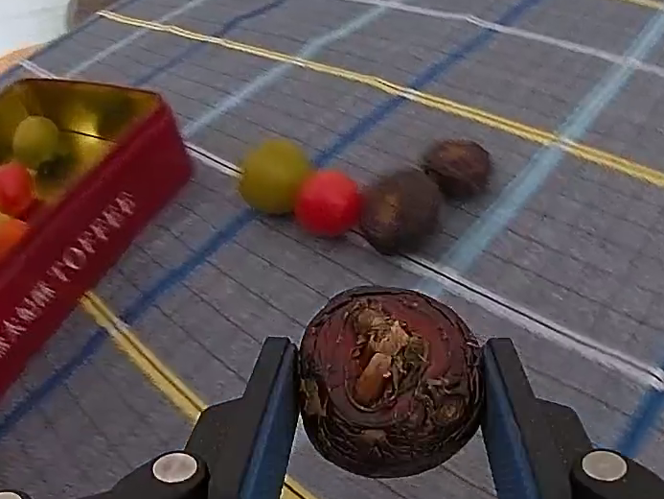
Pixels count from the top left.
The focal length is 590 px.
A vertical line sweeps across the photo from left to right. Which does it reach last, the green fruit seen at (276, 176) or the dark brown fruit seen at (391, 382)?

the dark brown fruit

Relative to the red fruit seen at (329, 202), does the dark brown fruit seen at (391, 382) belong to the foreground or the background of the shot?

the foreground

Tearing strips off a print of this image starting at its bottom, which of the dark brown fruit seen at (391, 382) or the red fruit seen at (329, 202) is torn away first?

the dark brown fruit

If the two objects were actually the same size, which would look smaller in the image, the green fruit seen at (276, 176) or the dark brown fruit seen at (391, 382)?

the green fruit

